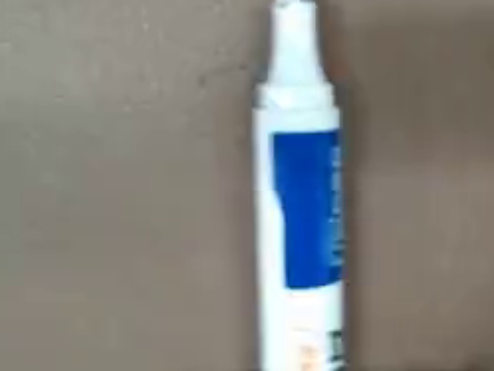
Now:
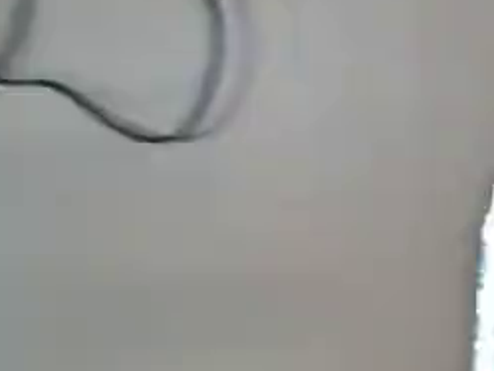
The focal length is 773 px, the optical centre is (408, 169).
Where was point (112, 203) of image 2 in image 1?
out of view
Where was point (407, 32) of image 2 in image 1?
out of view
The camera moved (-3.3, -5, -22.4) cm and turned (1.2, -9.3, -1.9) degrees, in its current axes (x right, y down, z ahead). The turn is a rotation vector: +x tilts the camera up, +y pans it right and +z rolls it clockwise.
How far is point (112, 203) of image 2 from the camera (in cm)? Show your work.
Match in image 1: out of view, so can't triangulate
Depth by eye ≈ 40.4 cm
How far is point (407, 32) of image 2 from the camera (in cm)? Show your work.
Match in image 1: out of view, so can't triangulate
Depth by eye ≈ 36.6 cm
